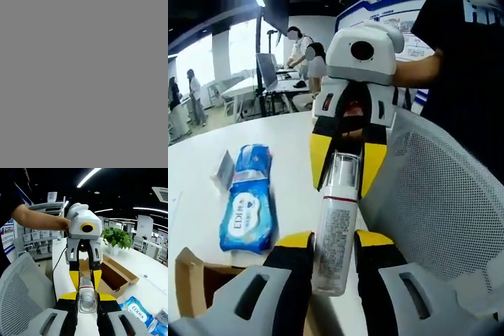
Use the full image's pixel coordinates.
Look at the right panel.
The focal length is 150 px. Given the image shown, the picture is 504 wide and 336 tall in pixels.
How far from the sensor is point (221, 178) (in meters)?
0.308

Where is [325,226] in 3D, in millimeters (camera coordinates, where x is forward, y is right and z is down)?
(103, -7, 43)

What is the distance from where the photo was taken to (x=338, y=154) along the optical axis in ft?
0.424

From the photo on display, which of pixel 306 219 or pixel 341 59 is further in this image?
pixel 306 219

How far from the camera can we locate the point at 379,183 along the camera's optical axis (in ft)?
0.988

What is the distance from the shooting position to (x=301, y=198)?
334 mm

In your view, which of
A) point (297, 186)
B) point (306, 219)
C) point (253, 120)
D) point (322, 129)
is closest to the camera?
point (322, 129)

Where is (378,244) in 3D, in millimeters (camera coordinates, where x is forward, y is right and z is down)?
(86, 28, 51)

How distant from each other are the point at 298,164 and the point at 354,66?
33.5cm

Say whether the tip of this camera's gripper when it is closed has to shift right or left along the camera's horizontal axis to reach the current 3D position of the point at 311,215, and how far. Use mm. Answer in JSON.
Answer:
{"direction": "left", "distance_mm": 49}

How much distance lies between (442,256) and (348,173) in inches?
8.35

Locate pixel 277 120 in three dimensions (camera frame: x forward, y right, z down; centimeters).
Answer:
(64.0, -27.8, -22.8)

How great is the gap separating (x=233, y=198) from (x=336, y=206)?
0.296 meters

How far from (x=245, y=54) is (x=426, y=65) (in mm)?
5098

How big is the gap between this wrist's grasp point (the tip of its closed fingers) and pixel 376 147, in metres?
0.077

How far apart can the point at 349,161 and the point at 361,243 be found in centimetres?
6.7

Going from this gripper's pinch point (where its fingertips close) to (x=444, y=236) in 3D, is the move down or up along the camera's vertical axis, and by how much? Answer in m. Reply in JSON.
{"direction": "down", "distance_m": 0.060}

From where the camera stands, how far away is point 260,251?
207 millimetres

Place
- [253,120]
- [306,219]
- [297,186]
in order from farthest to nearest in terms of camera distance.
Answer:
[253,120] > [297,186] > [306,219]

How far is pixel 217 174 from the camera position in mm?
294

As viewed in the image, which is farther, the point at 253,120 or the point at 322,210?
the point at 253,120

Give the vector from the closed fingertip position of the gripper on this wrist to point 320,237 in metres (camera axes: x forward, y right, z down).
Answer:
(-0.023, -0.008, 0.003)

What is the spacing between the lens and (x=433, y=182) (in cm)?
20.6

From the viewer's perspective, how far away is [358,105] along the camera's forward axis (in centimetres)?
17.8

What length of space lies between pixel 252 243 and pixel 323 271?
18.9 centimetres

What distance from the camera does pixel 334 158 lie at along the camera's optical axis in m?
0.129

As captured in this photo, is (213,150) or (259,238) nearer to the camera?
(259,238)
